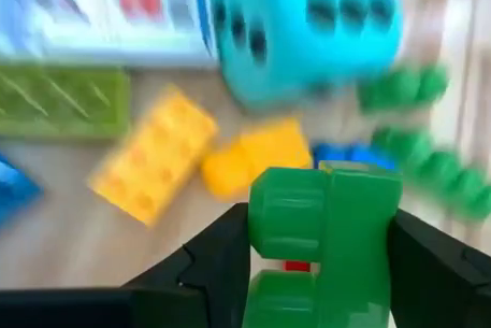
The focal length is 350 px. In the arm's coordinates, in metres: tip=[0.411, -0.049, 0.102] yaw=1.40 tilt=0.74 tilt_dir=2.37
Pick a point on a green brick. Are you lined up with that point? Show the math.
Green brick: pixel (317, 253)
Going straight down, the gripper lands at: (316, 219)
Error right in the picture ≈ -0.009 m
Error up in the picture ≈ -0.010 m
Picture right, in the arm's axes = (cos(yaw), sin(yaw)) = (cos(1.40), sin(1.40)) = (0.170, 0.985)
Picture up, in the arm's axes = (-sin(yaw), cos(yaw)) = (-0.985, 0.170)
Move = error right × picture right + error up × picture up = -0.009 × (0.170, 0.985) + (-0.010) × (-0.985, 0.170) = (0.008, -0.011) m
New position = tip + move = (0.411, -0.049) + (0.008, -0.011) = (0.419, -0.060) m
Length of the move = √(0.008² + (-0.011)²) = 0.014 m
Lined up (within 0.02 m)? 0.014 < 0.02, so yes
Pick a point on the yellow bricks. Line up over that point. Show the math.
Yellow bricks: pixel (154, 156)
Going straight down, the gripper lands at: (316, 219)
Error right in the picture ≈ -0.040 m
Error up in the picture ≈ 0.035 m
Picture right, in the arm's axes = (cos(yaw), sin(yaw)) = (cos(1.40), sin(1.40)) = (0.170, 0.985)
Picture up, in the arm's axes = (-sin(yaw), cos(yaw)) = (-0.985, 0.170)
Move = error right × picture right + error up × picture up = -0.040 × (0.170, 0.985) + 0.035 × (-0.985, 0.170) = (-0.041, -0.033) m
New position = tip + move = (0.411, -0.049) + (-0.041, -0.033) = (0.370, -0.082) m
Length of the move = √((-0.041)² + (-0.033)²) = 0.053 m
Already lined up (within 0.02 m)? 0.053 ≥ 0.02, so no
